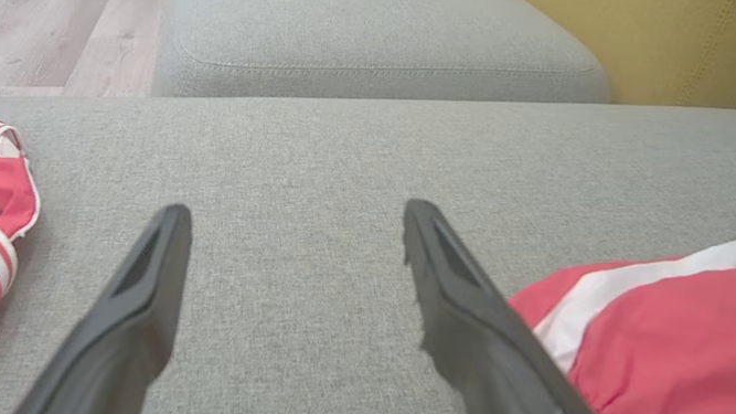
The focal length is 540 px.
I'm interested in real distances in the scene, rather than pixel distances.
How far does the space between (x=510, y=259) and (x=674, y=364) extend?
0.101 metres

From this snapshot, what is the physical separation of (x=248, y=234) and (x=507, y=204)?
0.153 meters

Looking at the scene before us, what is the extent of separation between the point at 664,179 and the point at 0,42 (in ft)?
5.037

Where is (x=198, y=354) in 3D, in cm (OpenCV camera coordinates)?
(-7.0, 6.1, 22.0)

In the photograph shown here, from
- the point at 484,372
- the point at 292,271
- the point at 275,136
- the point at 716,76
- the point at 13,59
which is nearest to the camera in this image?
the point at 484,372

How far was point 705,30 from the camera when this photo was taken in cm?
65.6

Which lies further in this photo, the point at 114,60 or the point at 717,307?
the point at 114,60

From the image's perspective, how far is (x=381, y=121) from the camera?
41.8 cm

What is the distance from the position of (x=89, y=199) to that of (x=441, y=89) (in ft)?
1.437

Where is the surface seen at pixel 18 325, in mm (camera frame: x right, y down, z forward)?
(-150, 52, 215)

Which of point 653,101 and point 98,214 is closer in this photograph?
point 98,214

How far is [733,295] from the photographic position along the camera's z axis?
224 millimetres

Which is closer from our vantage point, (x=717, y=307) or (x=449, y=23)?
(x=717, y=307)

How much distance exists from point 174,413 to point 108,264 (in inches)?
3.45

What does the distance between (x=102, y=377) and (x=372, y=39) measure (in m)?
0.604

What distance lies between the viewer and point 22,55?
1.240 m

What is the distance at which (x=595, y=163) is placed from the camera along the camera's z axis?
0.387 m

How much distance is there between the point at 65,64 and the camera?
4.042ft

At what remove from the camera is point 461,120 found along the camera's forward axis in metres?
0.435

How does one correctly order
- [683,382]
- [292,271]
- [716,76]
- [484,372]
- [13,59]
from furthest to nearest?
1. [13,59]
2. [716,76]
3. [292,271]
4. [683,382]
5. [484,372]

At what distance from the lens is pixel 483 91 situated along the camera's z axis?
0.648 metres

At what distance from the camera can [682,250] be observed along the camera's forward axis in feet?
1.045

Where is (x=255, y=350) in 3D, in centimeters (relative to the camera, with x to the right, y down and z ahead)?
(-4.7, 6.0, 22.6)
